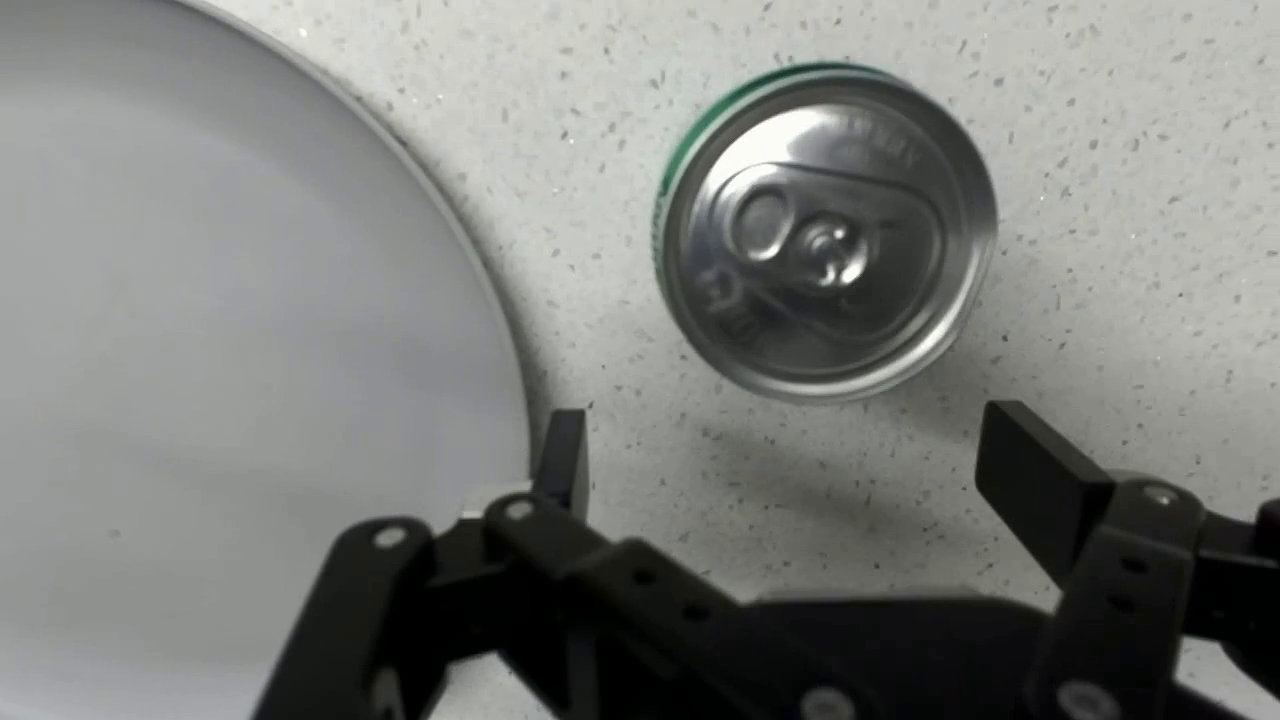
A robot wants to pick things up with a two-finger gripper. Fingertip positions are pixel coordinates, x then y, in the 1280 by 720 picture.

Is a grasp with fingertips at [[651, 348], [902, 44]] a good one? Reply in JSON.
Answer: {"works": true}

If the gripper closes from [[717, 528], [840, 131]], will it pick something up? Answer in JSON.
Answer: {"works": false, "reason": "finger_hits_object"}

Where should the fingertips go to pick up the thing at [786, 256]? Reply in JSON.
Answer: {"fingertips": [[682, 379], [916, 49]]}

